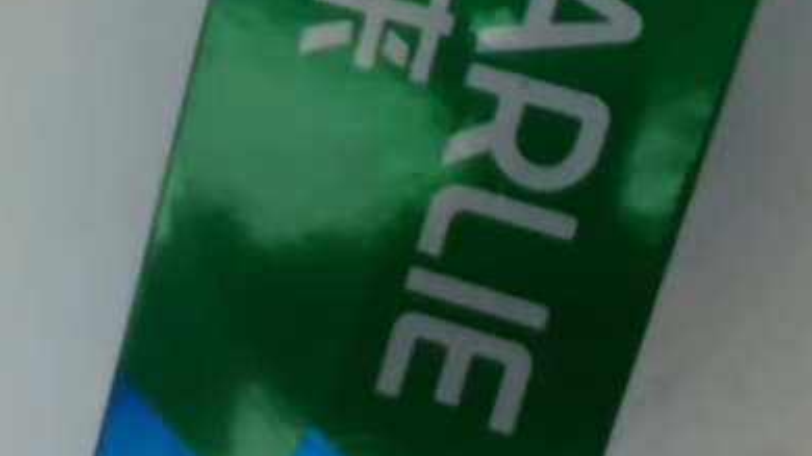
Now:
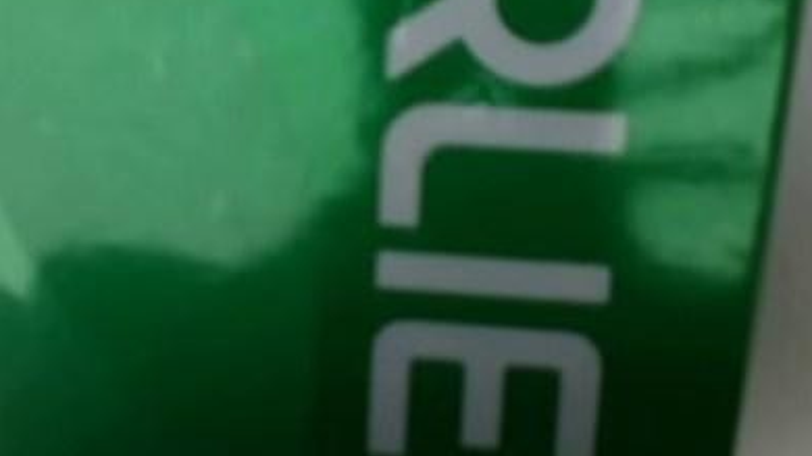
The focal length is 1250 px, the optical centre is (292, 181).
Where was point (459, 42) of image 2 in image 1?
[489, 152]
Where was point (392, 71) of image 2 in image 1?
[446, 160]
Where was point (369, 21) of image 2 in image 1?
[440, 128]
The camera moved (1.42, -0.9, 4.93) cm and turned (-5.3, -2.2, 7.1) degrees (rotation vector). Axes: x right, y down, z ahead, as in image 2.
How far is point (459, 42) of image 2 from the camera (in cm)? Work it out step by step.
Match in image 1: (489, 152)
Lens distortion: small
Without the rotation = (489, 152) rotated by (5.3, 2.2, -7.1) degrees = (528, 8)
Shift in x = 528 - 459 = 69 px
Pixels from centre = 528 - 292 = 236 px
Depth = (focal length × move right - pixels from centre × move ahead) / shift = (1250 × 1.42 - 236 × 4.93) / 69 = (1775 - 1163.48) / 69 = 611.52 / 69 = 8.9 cm
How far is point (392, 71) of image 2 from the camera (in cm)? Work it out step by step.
Match in image 1: (446, 160)
Lens distortion: small
Without the rotation = (446, 160) rotated by (5.3, 2.2, -7.1) degrees = (485, 22)
Shift in x = 485 - 392 = 93 px
Pixels from centre = 485 - 292 = 193 px
Depth = (focal length × move right - pixels from centre × move ahead) / shift = (1250 × 1.42 - 193 × 4.93) / 93 = (1775 - 951.49) / 93 = 823.51 / 93 = 8.9 cm
